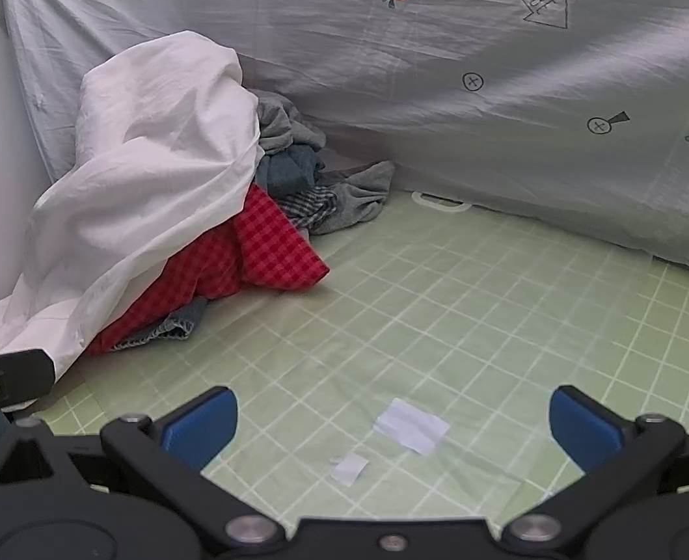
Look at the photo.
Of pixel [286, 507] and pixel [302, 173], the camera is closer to pixel [286, 507].
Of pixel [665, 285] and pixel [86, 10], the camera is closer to pixel [665, 285].
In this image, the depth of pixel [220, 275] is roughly 20.3 inches.
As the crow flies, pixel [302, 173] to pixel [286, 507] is 15.1 inches.
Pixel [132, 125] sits 19.5 inches from the camera.
